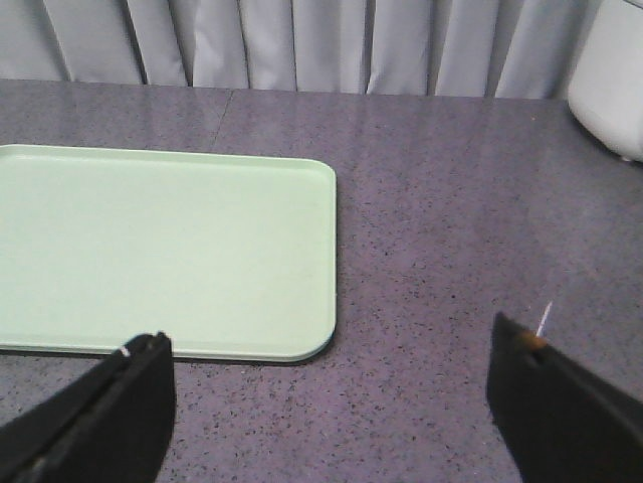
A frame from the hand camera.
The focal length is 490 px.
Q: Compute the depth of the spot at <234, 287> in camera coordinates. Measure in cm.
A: 39.2
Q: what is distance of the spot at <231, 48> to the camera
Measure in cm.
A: 68.4
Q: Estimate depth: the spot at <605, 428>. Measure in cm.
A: 7.2
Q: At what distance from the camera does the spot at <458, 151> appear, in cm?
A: 58.5
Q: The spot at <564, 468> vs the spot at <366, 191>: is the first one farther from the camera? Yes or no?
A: No
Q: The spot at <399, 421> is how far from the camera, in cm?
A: 31.0
